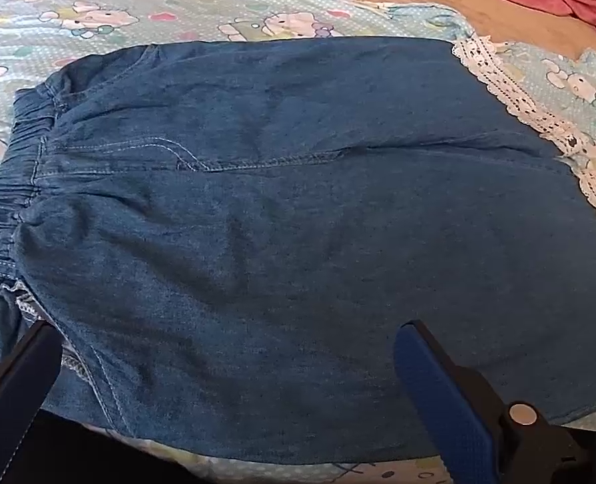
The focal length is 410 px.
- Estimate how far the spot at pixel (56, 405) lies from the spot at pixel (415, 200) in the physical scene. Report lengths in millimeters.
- Approx. 234 mm
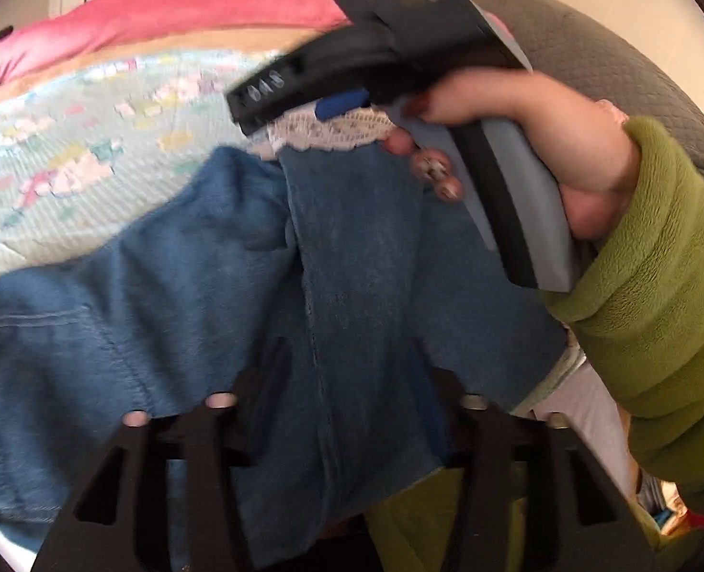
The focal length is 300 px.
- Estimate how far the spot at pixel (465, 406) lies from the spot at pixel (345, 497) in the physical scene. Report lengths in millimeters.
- Approx. 86 mm
